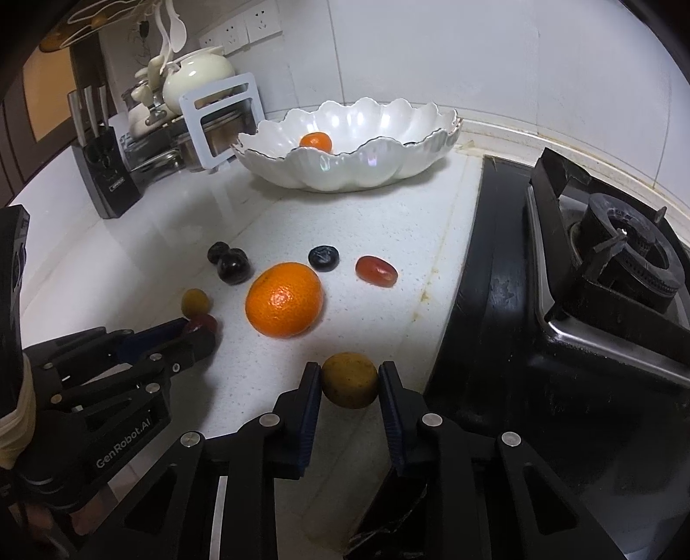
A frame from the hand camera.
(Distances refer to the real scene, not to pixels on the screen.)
[INFO] Euclidean the spot at 378,433–the spot at 556,216: 18 centimeters.
[INFO] camera range to the spot at 502,271: 17 centimeters.
[INFO] the spot at 371,279 depth (from camera): 18 centimeters.
[INFO] the spot at 519,399 camera distance: 10 centimeters.
[INFO] far object the spot at 363,85 vs the spot at 469,367: The spot at 363,85.
